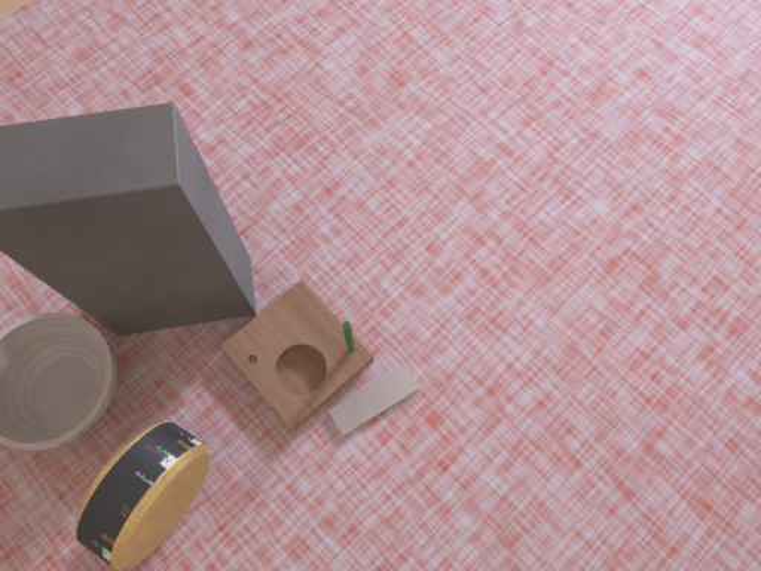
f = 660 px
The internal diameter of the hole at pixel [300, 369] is 1.4 in.
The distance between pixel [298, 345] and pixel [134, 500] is 6.0 in.
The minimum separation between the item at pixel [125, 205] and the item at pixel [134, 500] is 3.0 in.
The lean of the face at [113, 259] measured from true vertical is 0°.
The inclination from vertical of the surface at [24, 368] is 44°.
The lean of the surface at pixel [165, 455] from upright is 51°.
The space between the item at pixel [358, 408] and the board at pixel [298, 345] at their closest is 0.2 in.
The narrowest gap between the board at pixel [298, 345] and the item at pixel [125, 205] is 0.2 in.
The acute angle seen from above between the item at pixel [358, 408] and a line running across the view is 32°.
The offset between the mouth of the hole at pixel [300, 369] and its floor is 0.4 in.
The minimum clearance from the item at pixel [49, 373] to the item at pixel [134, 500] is 1.7 in.
